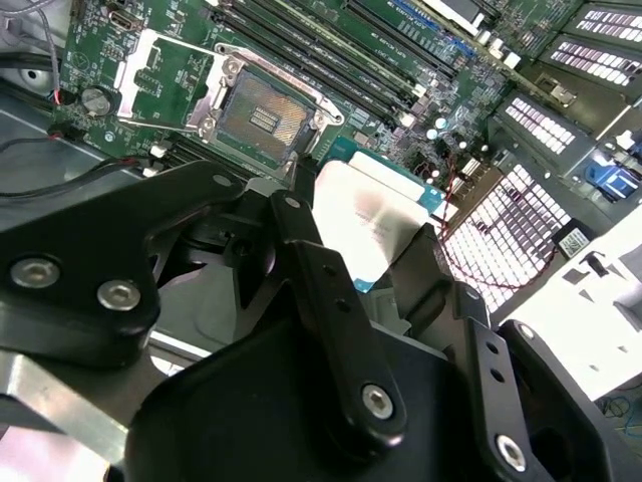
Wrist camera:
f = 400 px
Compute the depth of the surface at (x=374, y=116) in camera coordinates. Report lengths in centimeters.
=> 29.0 cm
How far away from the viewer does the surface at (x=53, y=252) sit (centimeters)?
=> 6.7 cm
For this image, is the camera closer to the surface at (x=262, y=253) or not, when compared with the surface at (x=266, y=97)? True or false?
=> True
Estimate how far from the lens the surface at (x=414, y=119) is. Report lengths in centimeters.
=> 29.0 cm
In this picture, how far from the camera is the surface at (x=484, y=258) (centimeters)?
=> 25.6 cm
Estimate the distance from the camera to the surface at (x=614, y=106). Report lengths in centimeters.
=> 18.7 cm
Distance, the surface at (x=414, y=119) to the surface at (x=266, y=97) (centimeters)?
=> 10.9 cm
